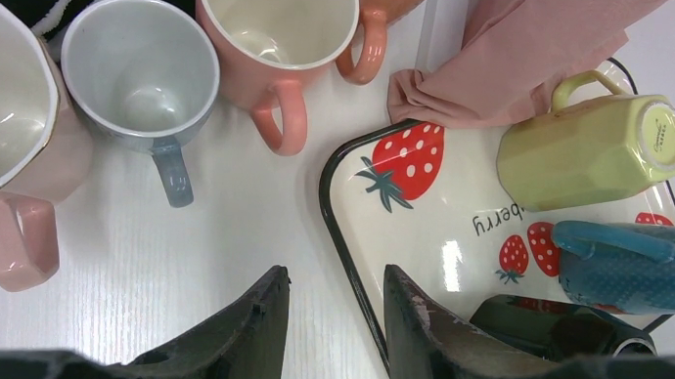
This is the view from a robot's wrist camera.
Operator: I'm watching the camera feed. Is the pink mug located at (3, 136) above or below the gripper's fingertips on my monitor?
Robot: above
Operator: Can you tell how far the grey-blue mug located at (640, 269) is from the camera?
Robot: 321mm
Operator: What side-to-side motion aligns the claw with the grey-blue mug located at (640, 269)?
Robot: right by 232mm
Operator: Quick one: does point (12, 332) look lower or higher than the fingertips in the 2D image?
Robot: lower
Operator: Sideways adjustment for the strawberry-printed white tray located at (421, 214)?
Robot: right by 67mm
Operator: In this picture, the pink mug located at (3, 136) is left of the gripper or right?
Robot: left
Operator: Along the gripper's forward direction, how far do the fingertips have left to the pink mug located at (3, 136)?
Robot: 117mm
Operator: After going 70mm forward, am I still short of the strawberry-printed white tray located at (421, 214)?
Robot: yes
